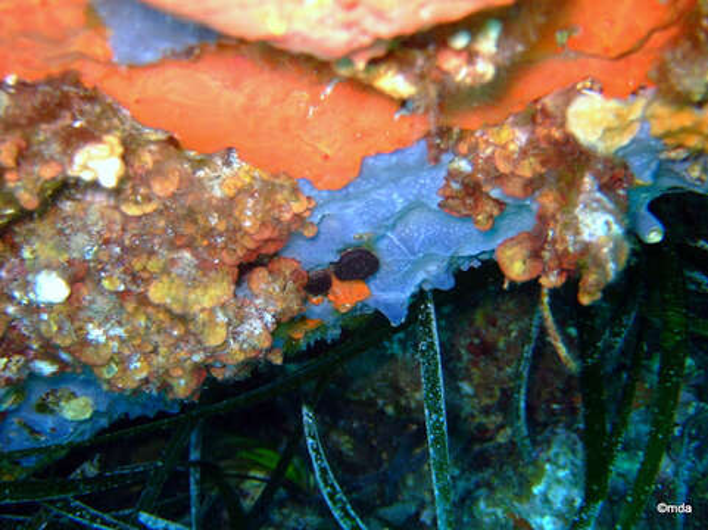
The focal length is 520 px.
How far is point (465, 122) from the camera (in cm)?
17.2
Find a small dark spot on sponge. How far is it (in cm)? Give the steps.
Location: (355, 264)
Edge pixels: (333, 270), (377, 259)
Apparent size = sqrt((377 - 333)^2 + (270 - 259)^2) = 45 px
Actual size ≈ 1.9 cm
Distance from the camera = focal length * actual size / apparent size = 520 * 1.9 / 45 = 22.0 cm
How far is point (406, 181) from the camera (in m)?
0.19
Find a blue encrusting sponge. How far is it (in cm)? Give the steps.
Location: (399, 228)
Edge pixels: (290, 240), (532, 220)
Apparent size = sqrt((532 - 290)^2 + (240 - 220)^2) = 243 px
Actual size ≈ 9.6 cm
Distance from the camera = focal length * actual size / apparent size = 520 * 9.6 / 243 = 20.5 cm
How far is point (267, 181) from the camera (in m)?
0.18
